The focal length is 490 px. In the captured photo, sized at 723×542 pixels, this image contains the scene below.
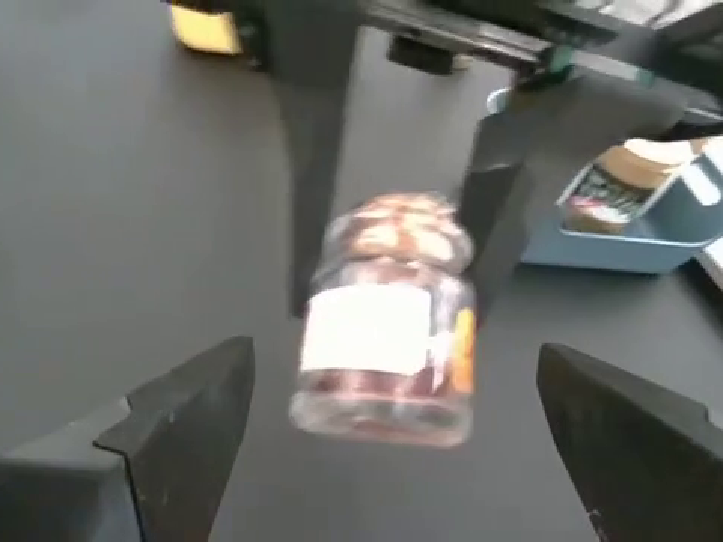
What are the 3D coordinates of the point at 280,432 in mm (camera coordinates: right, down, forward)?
(-44, 89, 267)

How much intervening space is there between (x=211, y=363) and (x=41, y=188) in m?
0.327

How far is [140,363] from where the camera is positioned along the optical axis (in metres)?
0.273

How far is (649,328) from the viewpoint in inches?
15.18

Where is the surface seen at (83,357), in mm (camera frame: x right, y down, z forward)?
(-155, 48, 268)

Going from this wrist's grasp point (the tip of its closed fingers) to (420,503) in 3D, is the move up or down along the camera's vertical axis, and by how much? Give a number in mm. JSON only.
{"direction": "down", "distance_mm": 105}

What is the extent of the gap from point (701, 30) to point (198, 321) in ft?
0.894

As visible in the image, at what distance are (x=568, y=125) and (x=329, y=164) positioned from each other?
6.0 cm

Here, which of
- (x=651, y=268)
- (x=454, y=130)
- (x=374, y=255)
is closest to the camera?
(x=374, y=255)

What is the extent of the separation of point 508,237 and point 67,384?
244 mm

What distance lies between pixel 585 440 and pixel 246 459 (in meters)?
0.205

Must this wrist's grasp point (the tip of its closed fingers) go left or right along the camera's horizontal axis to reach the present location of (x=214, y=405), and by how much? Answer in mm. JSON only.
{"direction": "left", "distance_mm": 33}

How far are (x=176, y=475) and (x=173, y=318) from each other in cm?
24.6

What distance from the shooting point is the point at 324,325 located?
111 millimetres

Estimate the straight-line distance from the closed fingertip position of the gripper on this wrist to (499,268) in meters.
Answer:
0.041

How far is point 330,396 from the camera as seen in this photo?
0.103m

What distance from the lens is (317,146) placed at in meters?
0.118

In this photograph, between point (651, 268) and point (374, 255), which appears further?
point (651, 268)

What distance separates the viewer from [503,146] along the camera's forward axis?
138 millimetres

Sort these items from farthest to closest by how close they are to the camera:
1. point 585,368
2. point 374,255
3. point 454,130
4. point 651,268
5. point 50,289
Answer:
point 454,130 → point 651,268 → point 50,289 → point 374,255 → point 585,368

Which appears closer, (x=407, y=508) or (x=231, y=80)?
(x=407, y=508)

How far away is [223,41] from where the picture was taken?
480 millimetres

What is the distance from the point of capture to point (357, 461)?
0.266 meters

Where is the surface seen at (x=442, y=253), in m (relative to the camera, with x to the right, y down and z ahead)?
(0.020, -0.004, 0.119)

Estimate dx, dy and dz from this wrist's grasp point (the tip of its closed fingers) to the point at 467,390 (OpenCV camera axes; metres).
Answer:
(0.015, 0.009, 0.003)

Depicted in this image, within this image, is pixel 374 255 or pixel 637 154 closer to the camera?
pixel 374 255

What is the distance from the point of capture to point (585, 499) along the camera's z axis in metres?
0.089
